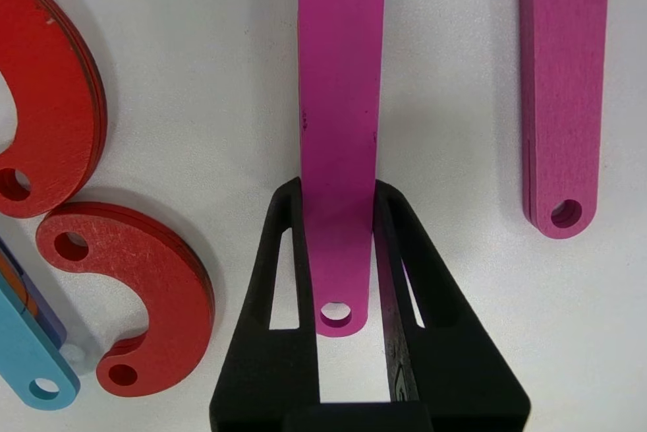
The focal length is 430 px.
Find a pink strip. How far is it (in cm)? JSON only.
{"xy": [342, 1], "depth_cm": 9.1}
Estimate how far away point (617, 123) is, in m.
0.12
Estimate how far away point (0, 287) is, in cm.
12.6
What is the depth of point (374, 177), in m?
0.11
